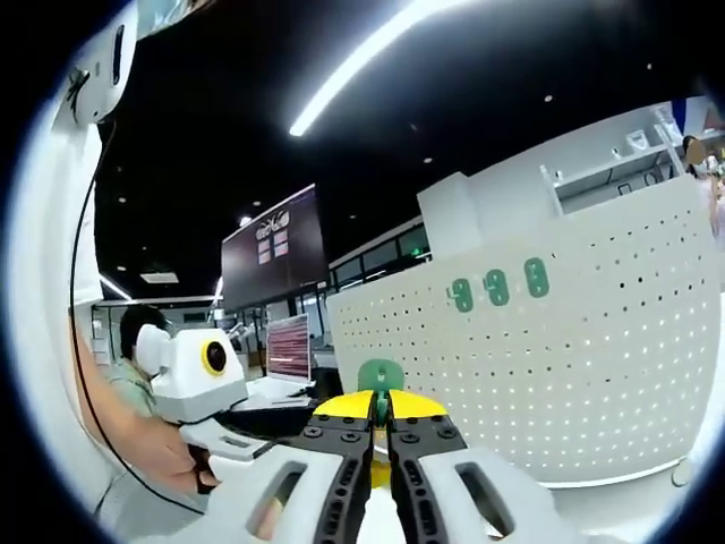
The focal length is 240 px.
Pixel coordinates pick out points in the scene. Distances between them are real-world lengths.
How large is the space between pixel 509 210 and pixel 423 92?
5.356 ft

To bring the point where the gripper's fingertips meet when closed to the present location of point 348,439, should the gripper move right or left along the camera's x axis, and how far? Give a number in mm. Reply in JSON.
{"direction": "left", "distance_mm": 19}

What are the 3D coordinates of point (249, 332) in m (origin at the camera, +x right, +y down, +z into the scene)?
(-2.429, 1.032, 4.087)

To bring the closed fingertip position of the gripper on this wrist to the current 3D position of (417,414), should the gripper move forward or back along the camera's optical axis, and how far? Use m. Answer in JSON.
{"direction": "back", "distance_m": 0.052}

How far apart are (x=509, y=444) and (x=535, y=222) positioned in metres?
2.652

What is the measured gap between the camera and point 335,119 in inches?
71.45

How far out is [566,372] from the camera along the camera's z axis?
195 millimetres

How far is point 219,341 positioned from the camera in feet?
0.485

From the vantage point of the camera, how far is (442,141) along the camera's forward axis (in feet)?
7.321

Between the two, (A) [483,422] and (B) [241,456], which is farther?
(A) [483,422]

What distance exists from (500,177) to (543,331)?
2918 millimetres

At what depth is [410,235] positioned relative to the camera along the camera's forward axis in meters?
3.983

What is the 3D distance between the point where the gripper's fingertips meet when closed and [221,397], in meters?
0.128

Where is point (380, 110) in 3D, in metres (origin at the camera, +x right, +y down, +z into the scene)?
(0.037, -1.523, 1.779)

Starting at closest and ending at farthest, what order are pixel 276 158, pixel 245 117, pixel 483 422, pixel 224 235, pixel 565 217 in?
1. pixel 565 217
2. pixel 483 422
3. pixel 245 117
4. pixel 276 158
5. pixel 224 235

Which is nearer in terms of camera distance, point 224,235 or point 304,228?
point 304,228

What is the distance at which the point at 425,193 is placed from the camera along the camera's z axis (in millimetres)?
3078

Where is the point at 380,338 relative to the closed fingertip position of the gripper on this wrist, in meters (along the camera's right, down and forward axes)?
(-0.004, 0.051, 0.295)

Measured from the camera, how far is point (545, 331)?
0.220m

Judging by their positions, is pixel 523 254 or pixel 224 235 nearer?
pixel 523 254

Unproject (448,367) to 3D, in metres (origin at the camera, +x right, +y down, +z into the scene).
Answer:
(0.104, 0.128, 0.320)

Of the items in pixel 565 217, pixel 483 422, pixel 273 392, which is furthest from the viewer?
pixel 273 392

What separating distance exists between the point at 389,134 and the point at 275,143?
3.687ft

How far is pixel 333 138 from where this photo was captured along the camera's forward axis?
2059 millimetres

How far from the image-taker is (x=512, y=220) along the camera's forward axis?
7.858 feet

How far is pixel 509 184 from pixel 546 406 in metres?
2.883

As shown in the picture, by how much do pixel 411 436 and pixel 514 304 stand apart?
242mm
